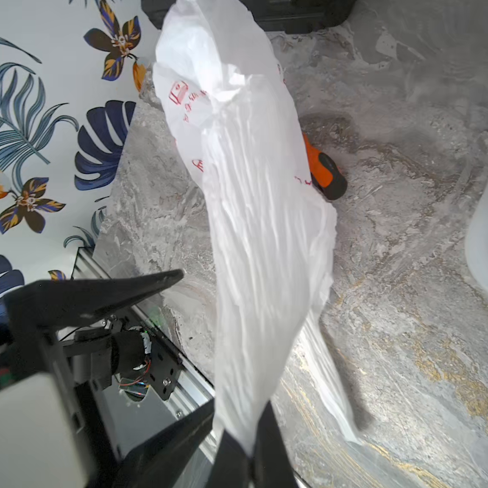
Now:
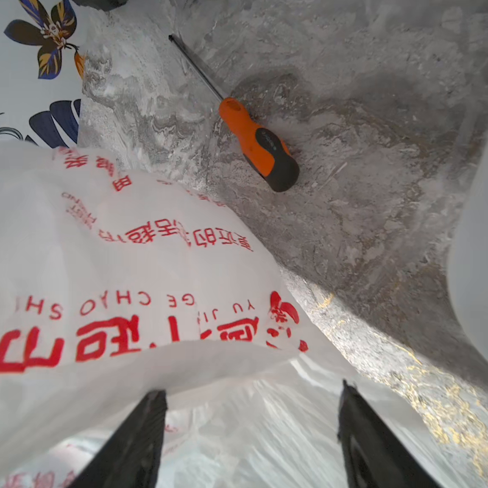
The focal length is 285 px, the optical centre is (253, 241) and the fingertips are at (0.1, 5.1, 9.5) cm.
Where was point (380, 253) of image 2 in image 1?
[402, 249]
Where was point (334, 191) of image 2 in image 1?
[371, 204]
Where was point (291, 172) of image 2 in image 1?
[342, 186]
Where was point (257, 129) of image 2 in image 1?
[319, 152]
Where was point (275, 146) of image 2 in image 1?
[332, 166]
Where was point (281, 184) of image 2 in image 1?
[334, 194]
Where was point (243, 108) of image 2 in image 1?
[305, 136]
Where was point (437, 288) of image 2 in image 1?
[439, 274]
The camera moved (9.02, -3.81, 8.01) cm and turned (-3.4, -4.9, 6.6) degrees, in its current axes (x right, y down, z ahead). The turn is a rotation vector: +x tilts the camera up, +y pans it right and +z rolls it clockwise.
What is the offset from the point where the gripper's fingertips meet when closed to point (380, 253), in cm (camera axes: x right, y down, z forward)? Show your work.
In image 1: (402, 249)
Lens distortion: small
With the camera's turn undone = (402, 249) rotated by (3.4, 4.9, -6.6) degrees = (434, 213)
Disparity in x = 434 - 380 = 54 px
Pixels from centre = 434 - 253 = 181 px
Depth = (focal length * move right - pixels from centre * move ahead) / disparity = (285 * 9.02 - 181 * 8.01) / 54 = (2570.7 - 1449.81) / 54 = 1120.89 / 54 = 20.8 cm
Right of the camera = (x - centre x) * depth / focal length = (380 - 253) * 20.8 / 285 = 9.3 cm
Down from the camera = (y - centre y) * depth / focal length = (253 - 241) * 20.8 / 285 = 0.9 cm
Offset = (right, down, depth) - fingertips = (9.3, 0.9, 20.8) - (0.1, 5.1, 9.5) = (9.2, -4.2, 11.3) cm
If I closed now, would that point be between the fingertips? no
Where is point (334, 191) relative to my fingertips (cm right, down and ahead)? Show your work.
In image 1: (371, 204)
Lens distortion: small
With the camera's turn undone = (371, 204) rotated by (3.4, 4.9, -6.6) degrees = (396, 169)
Disparity in x = 396 - 334 = 62 px
Pixels from centre = 396 - 253 = 143 px
Depth = (focal length * move right - pixels from centre * move ahead) / disparity = (285 * 9.02 - 143 * 8.01) / 62 = (2570.7 - 1145.43) / 62 = 1425.27 / 62 = 23.0 cm
Right of the camera ≈ 6.5 cm
Down from the camera ≈ -3.8 cm
Offset = (right, down, depth) - fingertips = (6.5, -3.8, 23.0) - (0.1, 5.1, 9.5) = (6.4, -8.9, 13.5) cm
If I closed now, would that point be between the fingertips? no
